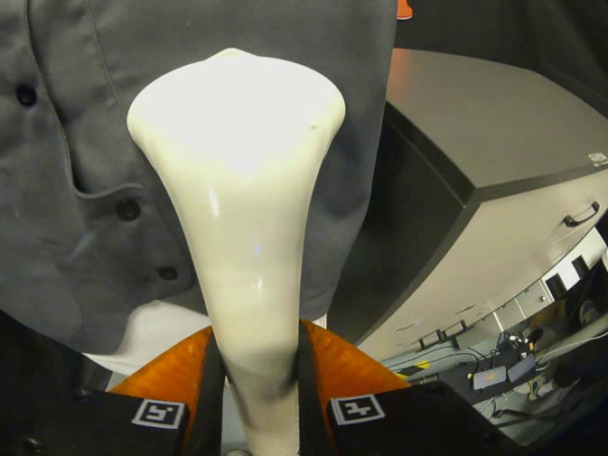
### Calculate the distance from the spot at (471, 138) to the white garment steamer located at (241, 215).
0.190 m.

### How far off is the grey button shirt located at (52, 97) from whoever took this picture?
0.105 m.

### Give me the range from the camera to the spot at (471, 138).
0.194 m.

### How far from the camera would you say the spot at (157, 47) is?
0.113 m.

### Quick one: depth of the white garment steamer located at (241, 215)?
0.112 m.

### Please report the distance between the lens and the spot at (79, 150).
0.135 m.

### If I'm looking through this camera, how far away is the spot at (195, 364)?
0.102 m.

